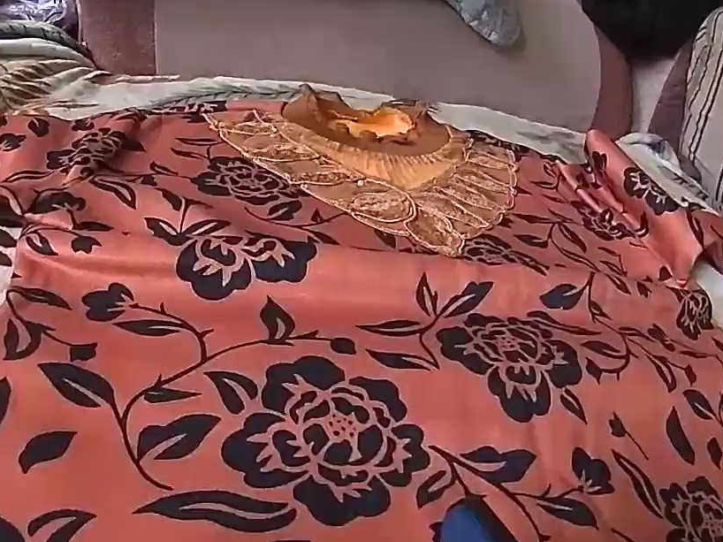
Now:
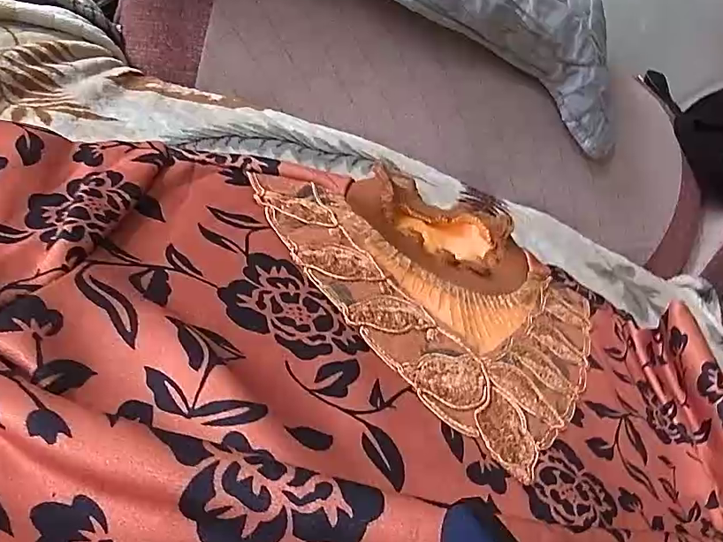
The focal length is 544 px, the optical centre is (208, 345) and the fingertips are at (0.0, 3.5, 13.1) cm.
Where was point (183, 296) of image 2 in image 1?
[166, 185]
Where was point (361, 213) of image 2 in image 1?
[295, 121]
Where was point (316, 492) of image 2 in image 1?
[265, 246]
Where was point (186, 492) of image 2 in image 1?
[178, 261]
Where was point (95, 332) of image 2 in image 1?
[108, 204]
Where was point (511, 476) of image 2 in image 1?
[439, 253]
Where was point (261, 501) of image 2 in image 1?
[229, 258]
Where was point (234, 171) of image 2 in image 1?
[192, 115]
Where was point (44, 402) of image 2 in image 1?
[81, 234]
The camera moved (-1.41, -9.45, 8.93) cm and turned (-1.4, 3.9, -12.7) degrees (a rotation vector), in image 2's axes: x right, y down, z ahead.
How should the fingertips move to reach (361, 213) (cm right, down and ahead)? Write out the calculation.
Same point in image 1: (295, 121)
Lens distortion: too large to triangulate
Estimated depth ≈ 33.9 cm
Right of the camera ≈ 10.0 cm
Down from the camera ≈ -8.6 cm
From the fingertips = (right, down, depth) − fingertips = (10.0, -8.6, 33.9) − (0.0, 3.5, 13.1) = (10.0, -12.1, 20.8) cm
Between the fingers? no
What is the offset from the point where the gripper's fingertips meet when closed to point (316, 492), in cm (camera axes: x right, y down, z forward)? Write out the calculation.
Same point in image 1: (265, 246)
Lens distortion: small
Without the rotation = (265, 246) rotated by (1.4, -3.9, 12.7) degrees = (250, 244)
Parallax in y = 244 − 492 = -248 px
Pixels from centre = 244 − 345 = -101 px
Depth = (focal length × move down − pixels from centre × move ahead) ÷ parallax = (544 × (-9.45) − (-101) × 8.93) ÷ (-248) = (-5140.8 − (-901.93)) ÷ (-248) = -4238.87 ÷ (-248) = 17.1 cm
Right of the camera ≈ 3.6 cm
Down from the camera ≈ 4.8 cm
From the fingertips = (right, down, depth) − fingertips = (3.6, 4.8, 17.1) − (0.0, 3.5, 13.1) = (3.6, 1.3, 4.0) cm
Between the fingers? no
